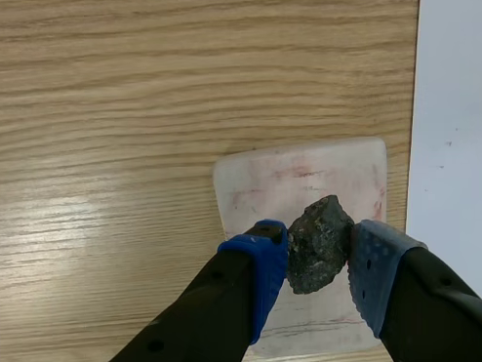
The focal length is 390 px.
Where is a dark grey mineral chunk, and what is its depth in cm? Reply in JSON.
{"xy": [318, 235], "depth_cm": 13.2}
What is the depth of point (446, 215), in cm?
15.4
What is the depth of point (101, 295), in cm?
17.0
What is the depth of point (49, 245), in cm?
15.7
